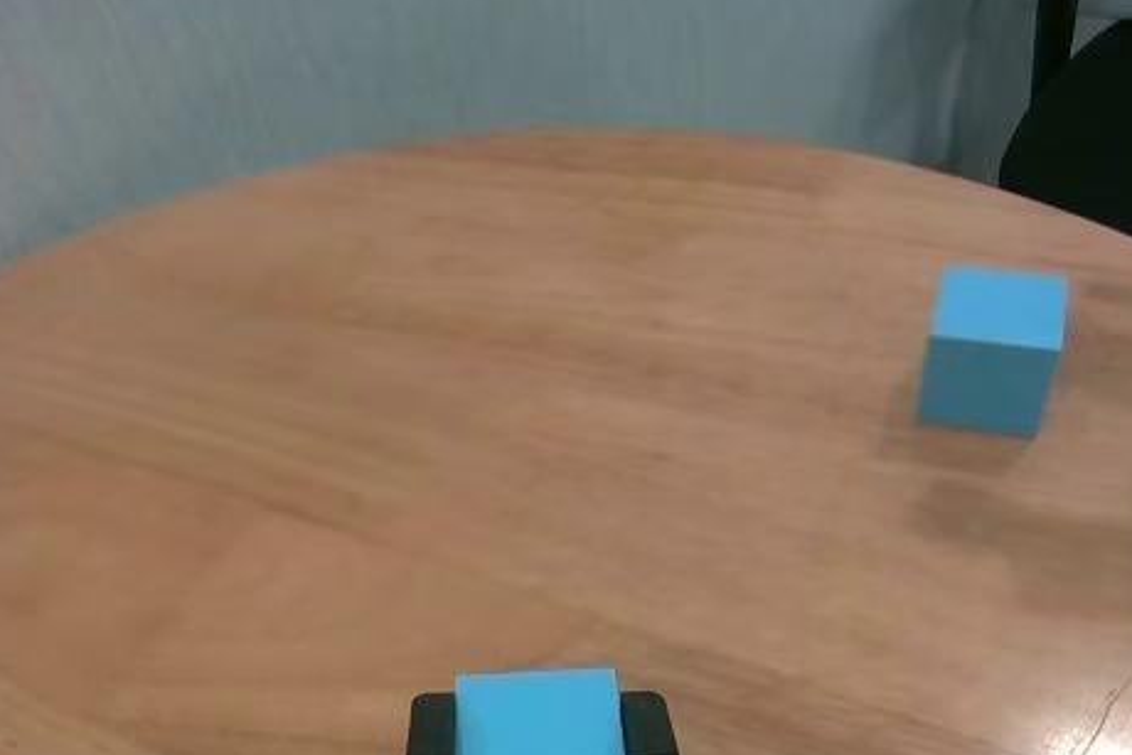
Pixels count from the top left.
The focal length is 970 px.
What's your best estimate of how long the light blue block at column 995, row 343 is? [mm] That's around 41 mm.
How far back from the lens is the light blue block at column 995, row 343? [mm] Around 235 mm.
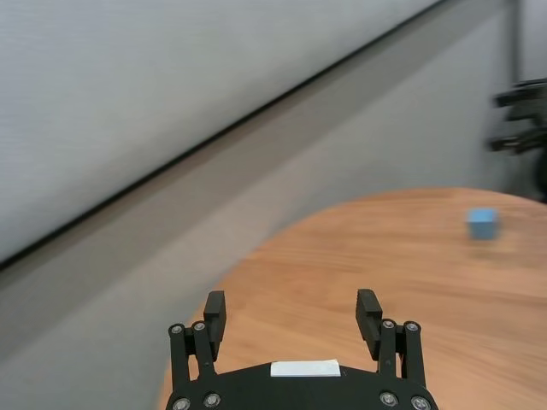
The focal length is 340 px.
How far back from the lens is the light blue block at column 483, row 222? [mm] Around 436 mm.
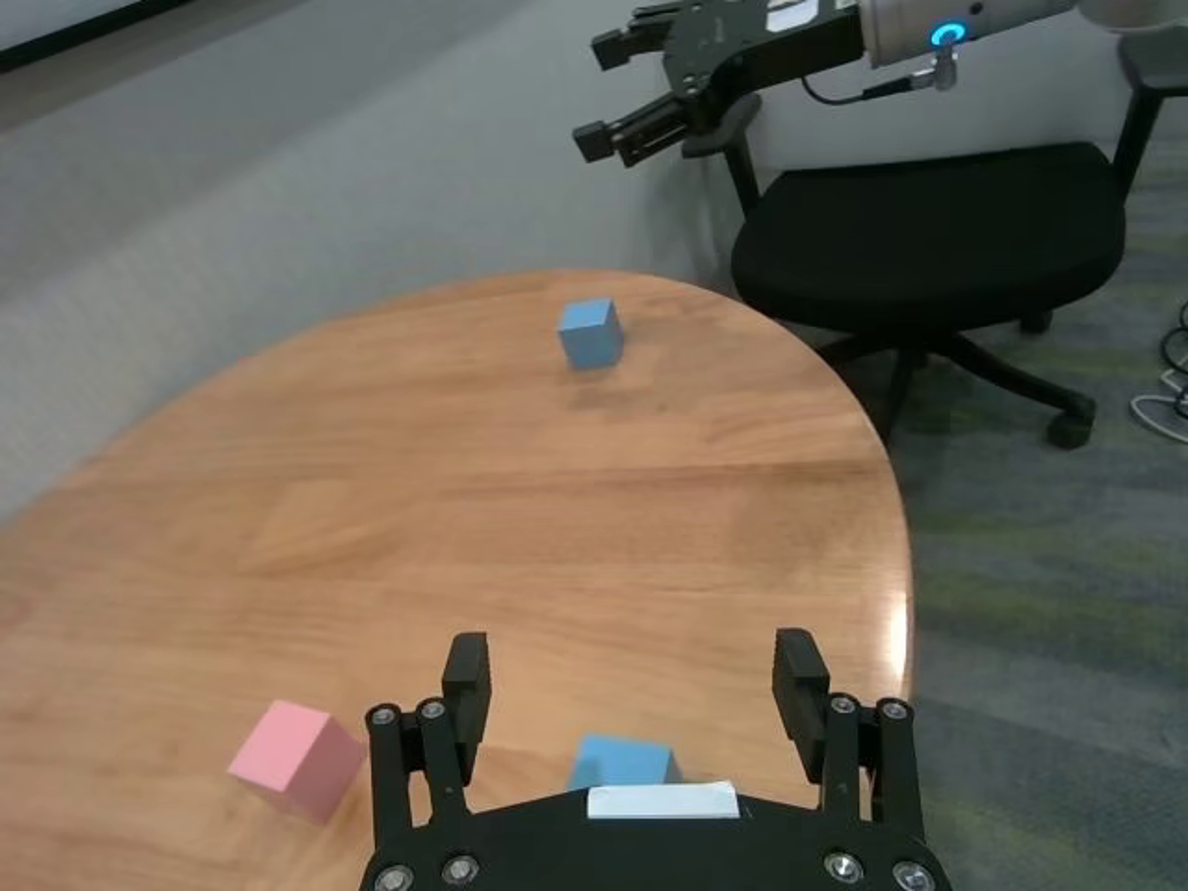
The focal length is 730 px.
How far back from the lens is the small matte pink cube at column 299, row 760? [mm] Around 260 mm.
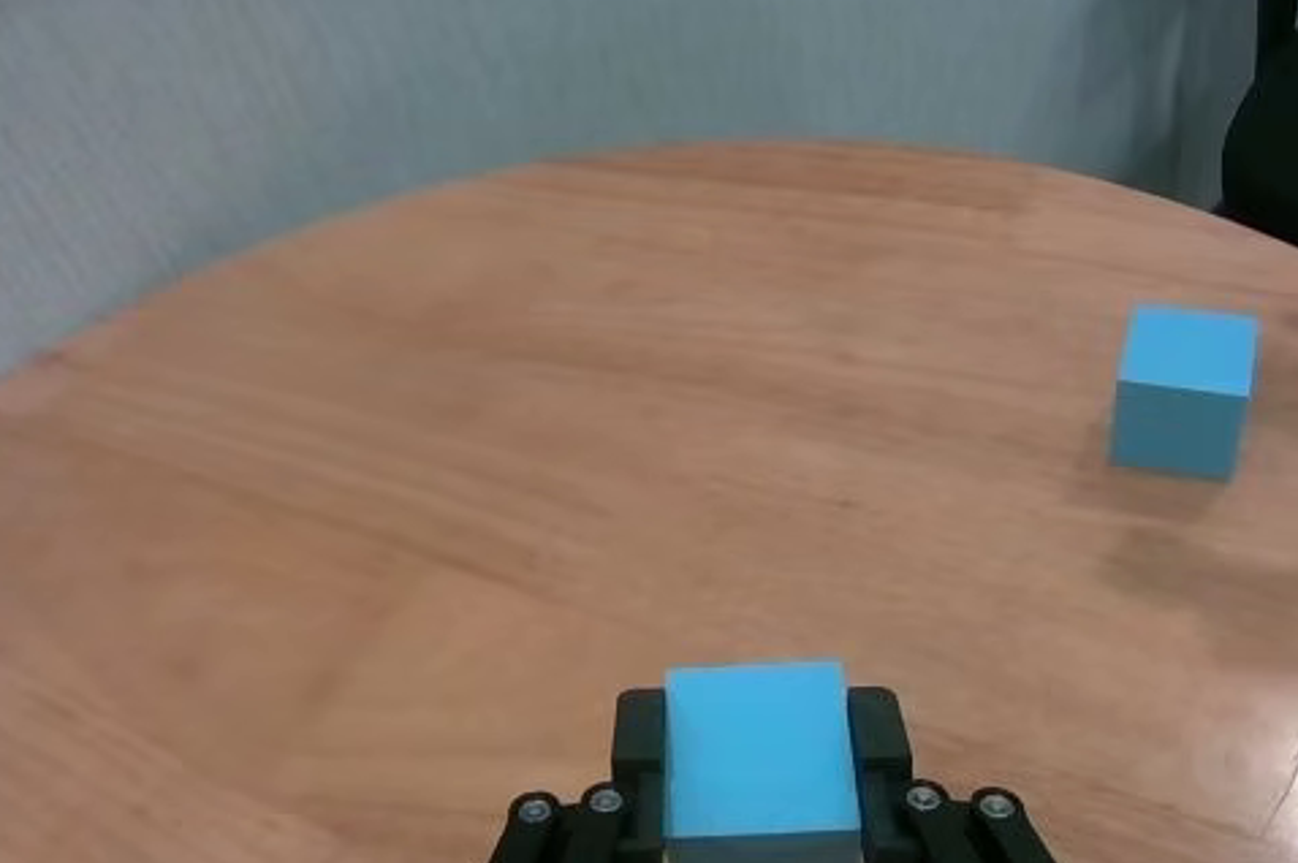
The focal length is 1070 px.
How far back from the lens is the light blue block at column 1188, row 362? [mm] Around 258 mm.
